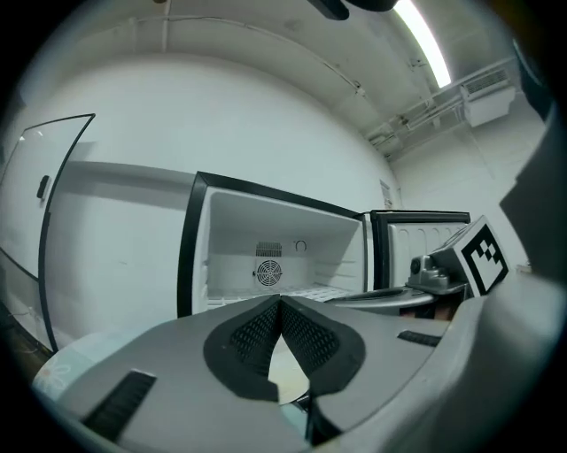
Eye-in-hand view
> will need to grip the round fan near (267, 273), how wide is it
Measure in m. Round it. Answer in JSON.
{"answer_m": 0.08}
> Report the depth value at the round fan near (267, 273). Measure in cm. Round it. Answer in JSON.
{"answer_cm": 39}
